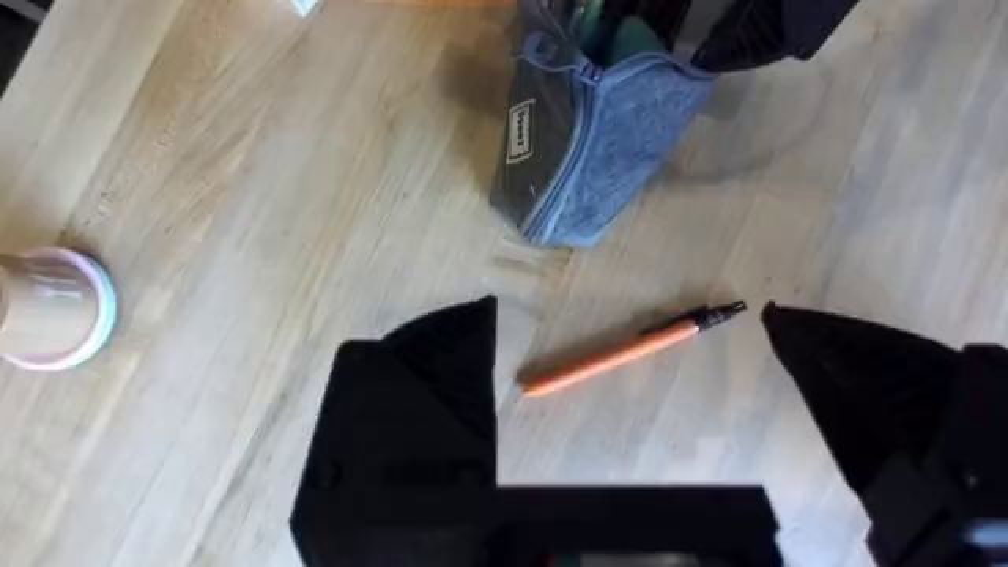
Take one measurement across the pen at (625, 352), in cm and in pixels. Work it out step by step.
Actual size ≈ 14.9 cm
Edge pixels: (527, 396), (742, 301)
Apparent size = √((742 − 527)² + (396 − 301)²) = 235 px
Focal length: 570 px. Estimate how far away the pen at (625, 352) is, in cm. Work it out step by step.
Depth = focal length × actual size ÷ apparent size = 570 × 14.9 ÷ 235 = 36.1 cm
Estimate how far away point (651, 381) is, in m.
0.367
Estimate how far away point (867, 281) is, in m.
0.368
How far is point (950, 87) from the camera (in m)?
0.377
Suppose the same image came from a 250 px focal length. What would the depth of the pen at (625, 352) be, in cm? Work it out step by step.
Depth = focal length × actual size ÷ apparent size = 250 × 14.9 ÷ 235 = 15.9 cm
